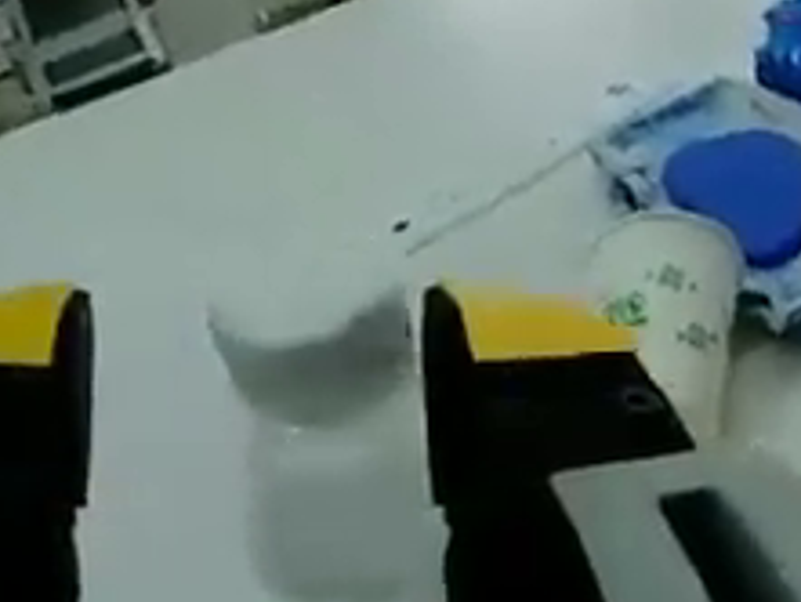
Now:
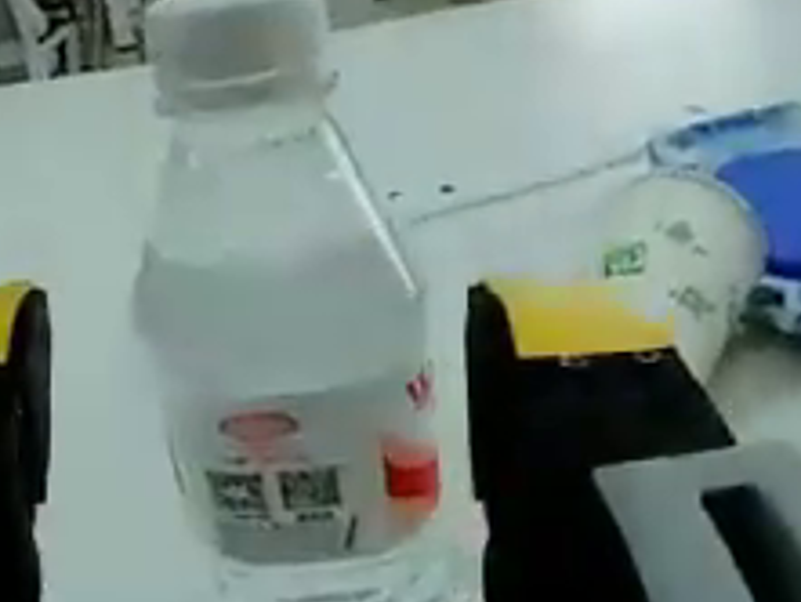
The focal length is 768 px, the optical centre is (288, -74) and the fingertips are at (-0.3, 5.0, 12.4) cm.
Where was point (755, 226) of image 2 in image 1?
[730, 241]
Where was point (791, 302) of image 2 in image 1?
[778, 303]
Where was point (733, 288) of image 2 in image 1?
[725, 309]
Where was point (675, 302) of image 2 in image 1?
[683, 343]
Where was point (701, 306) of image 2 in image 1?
[703, 338]
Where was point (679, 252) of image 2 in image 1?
[675, 295]
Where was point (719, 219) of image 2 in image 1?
[699, 249]
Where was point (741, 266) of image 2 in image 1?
[726, 285]
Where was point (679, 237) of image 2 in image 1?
[672, 282]
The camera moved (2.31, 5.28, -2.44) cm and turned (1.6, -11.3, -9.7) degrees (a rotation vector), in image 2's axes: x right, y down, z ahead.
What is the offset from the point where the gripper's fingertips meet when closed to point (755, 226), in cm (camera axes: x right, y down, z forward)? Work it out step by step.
Same point in image 1: (730, 241)
Lens distortion: too large to triangulate
Estimated depth ≈ 23.7 cm
Right of the camera ≈ 17.9 cm
Down from the camera ≈ 11.5 cm
Offset = (right, down, depth) - fingertips = (17.9, 11.5, 23.7) - (-0.3, 5.0, 12.4) = (18.2, 6.5, 11.3) cm
Between the fingers? no
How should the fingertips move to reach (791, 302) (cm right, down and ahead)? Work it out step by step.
Same point in image 1: (778, 303)
Lens distortion: too large to triangulate
Estimated depth ≈ 22.1 cm
Right of the camera ≈ 19.4 cm
Down from the camera ≈ 14.4 cm
Offset = (right, down, depth) - fingertips = (19.4, 14.4, 22.1) - (-0.3, 5.0, 12.4) = (19.7, 9.4, 9.7) cm
Between the fingers? no
